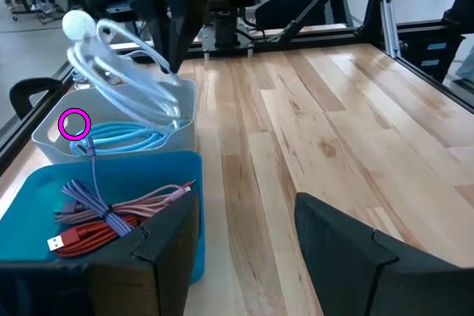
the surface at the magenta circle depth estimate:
437 millimeters
